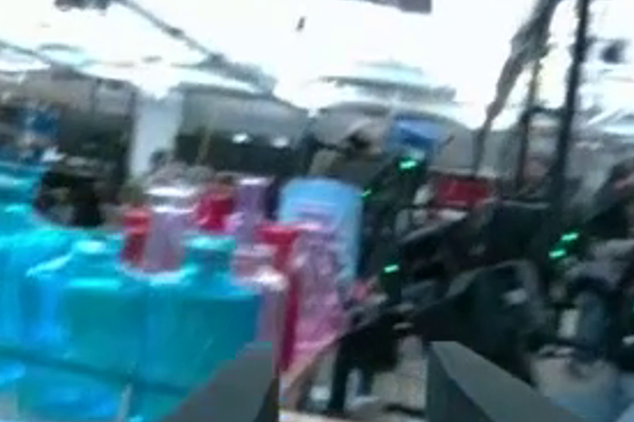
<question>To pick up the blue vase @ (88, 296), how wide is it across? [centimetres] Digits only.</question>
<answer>5.8</answer>
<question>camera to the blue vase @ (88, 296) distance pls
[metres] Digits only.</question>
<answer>0.390</answer>
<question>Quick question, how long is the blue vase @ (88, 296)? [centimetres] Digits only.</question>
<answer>9.6</answer>
